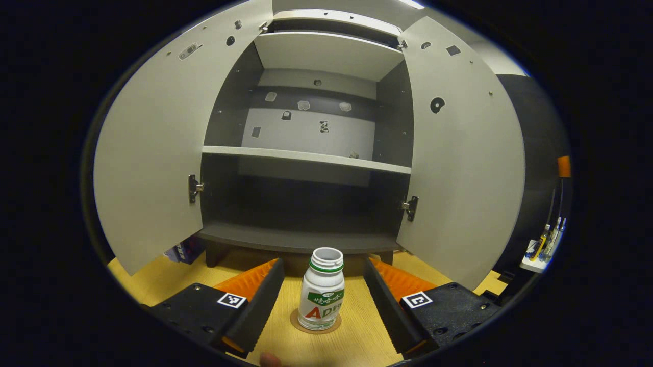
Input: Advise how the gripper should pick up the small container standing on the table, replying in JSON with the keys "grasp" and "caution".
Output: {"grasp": "Close the two jaws evenly around the sides of its body and lift it straight up", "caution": "Keep it upright and squeeze gently, as the top looks open and it could tip or spill"}
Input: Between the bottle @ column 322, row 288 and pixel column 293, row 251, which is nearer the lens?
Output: The bottle @ column 322, row 288.
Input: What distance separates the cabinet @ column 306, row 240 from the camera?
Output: About 34.3 cm.
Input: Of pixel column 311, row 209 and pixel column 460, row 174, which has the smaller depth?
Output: Pixel column 460, row 174.
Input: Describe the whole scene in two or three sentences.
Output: A two-jaw gripper with orange parts and black-and-white markers reaches toward a small white bottle with a green band on a wooden surface. Behind it stands a cabinet with both pale doors swung open, showing a dark interior divided by a shelf. The view is a round fisheye image with black edges.
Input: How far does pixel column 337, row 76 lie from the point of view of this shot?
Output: About 55.5 cm.
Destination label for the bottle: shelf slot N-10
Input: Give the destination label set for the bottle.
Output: Shelf slot N-10
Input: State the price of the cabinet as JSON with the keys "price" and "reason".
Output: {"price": null, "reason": "The photo doesn't show what the cabinet costs, so I can't tell"}
